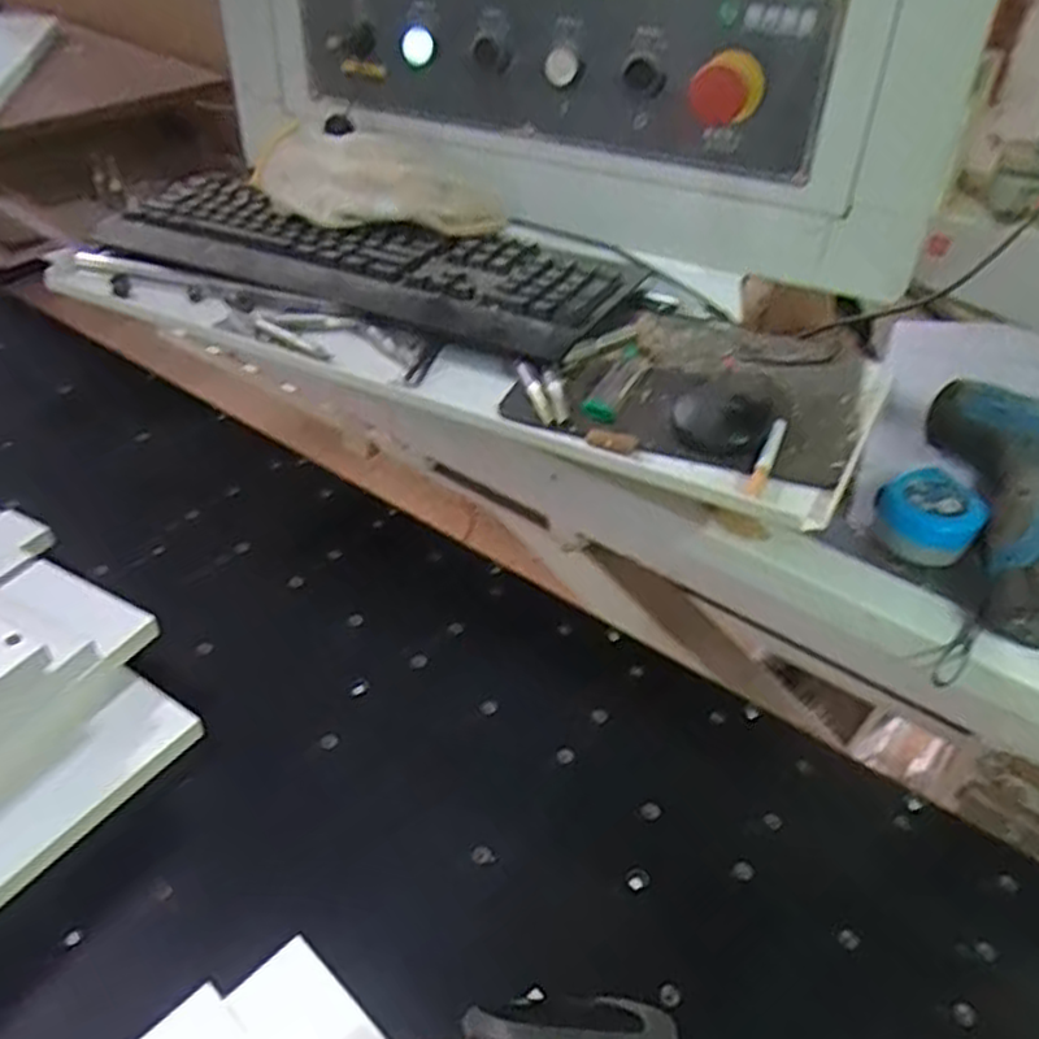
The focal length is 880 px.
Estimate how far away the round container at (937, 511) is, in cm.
60.8
